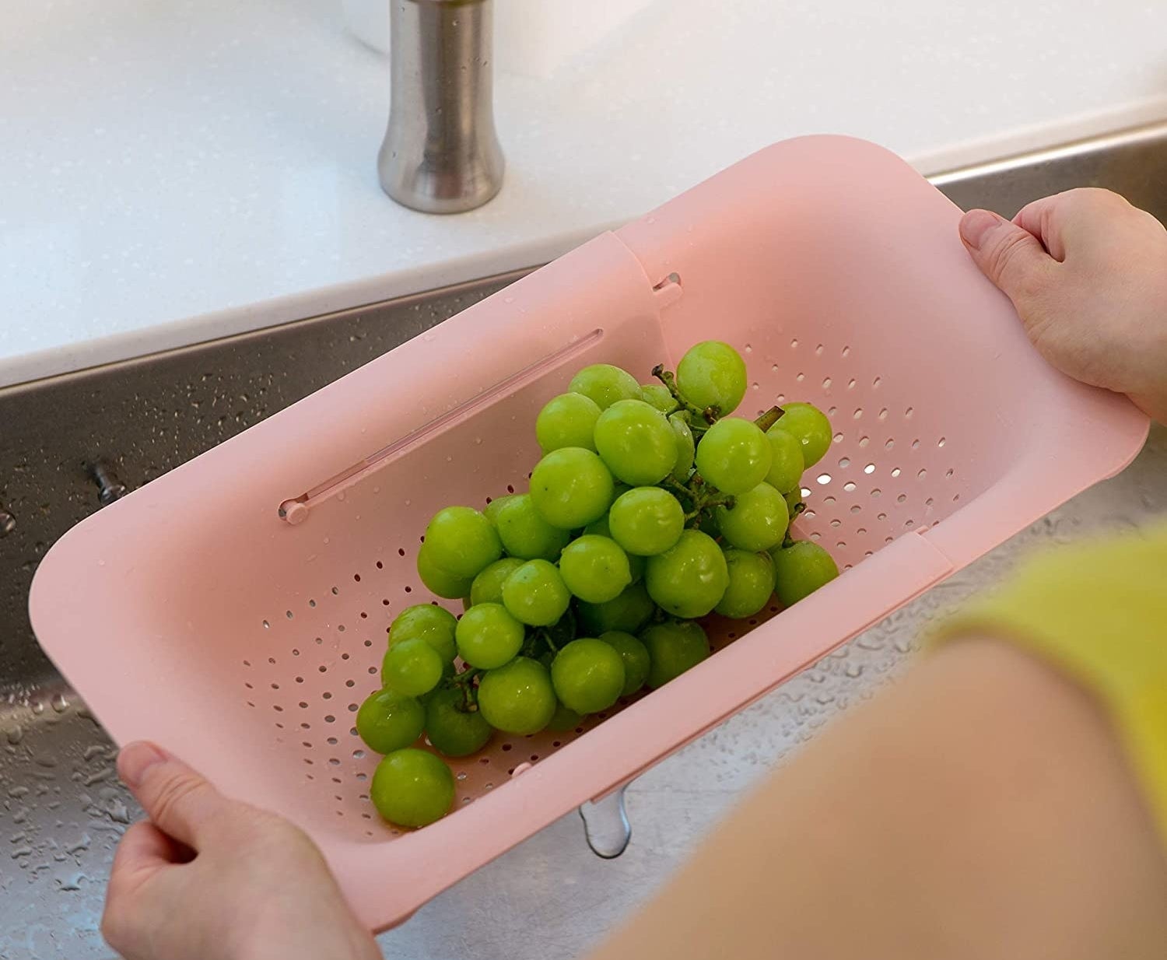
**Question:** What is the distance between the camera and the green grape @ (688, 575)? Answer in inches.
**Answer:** Roughly 24.2 inches from the viewpoint.

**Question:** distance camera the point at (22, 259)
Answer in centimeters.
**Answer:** About 76.4 centimeters.

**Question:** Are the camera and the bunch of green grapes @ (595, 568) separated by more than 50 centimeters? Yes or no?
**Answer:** yes

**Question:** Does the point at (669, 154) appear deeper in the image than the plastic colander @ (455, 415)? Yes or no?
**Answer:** yes

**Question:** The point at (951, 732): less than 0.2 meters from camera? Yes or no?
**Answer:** no

